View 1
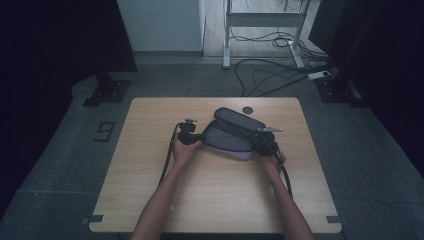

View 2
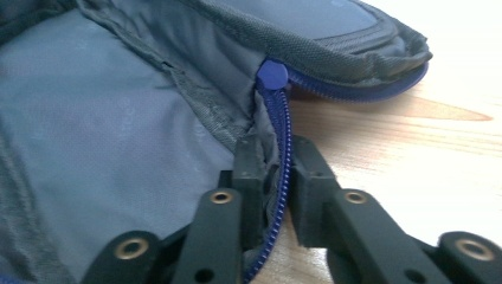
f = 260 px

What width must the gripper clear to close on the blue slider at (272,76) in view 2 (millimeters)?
Around 11 mm
